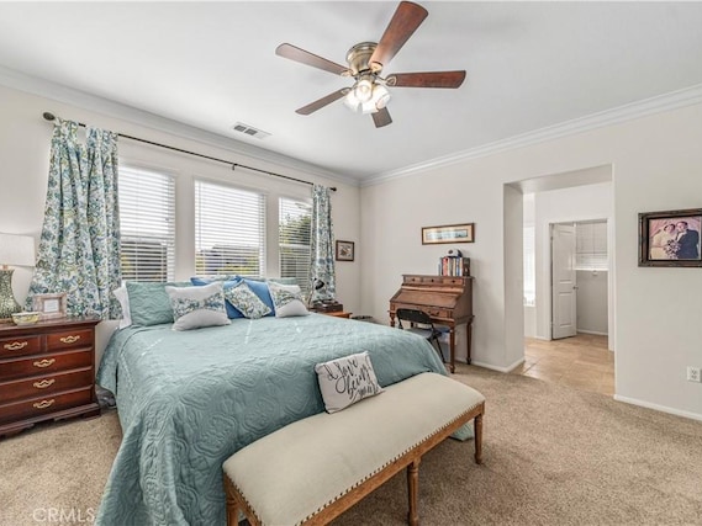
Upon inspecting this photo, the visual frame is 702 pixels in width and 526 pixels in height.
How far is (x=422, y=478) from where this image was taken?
1844mm

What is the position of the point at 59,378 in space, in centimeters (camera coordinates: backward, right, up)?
(-230, -216, -86)

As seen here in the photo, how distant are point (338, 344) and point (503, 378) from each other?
7.83 ft

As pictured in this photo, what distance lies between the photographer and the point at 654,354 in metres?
2.83

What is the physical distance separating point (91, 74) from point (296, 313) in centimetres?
257

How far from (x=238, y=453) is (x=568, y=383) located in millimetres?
3458

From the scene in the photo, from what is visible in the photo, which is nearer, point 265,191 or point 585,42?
point 585,42

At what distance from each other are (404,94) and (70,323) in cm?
317

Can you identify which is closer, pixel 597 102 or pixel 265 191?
pixel 597 102

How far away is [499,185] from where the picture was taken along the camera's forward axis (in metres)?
3.79

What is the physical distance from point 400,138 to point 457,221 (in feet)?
4.31

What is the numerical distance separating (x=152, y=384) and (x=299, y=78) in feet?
7.53

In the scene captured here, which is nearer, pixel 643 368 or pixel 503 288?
pixel 643 368

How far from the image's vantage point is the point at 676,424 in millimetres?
2542

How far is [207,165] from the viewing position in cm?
355

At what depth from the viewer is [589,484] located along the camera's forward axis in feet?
5.96

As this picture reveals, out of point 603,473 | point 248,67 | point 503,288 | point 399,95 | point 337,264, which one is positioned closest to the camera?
point 603,473

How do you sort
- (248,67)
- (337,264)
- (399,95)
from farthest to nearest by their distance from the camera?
(337,264) > (399,95) > (248,67)

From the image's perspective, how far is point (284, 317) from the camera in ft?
10.3

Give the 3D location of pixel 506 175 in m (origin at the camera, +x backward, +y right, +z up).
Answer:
(-3.73, 1.79, 1.02)

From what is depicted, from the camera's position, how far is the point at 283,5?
1775mm

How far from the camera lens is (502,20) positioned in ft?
6.18

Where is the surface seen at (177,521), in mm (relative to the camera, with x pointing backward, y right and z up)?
(-1151, -640, -950)
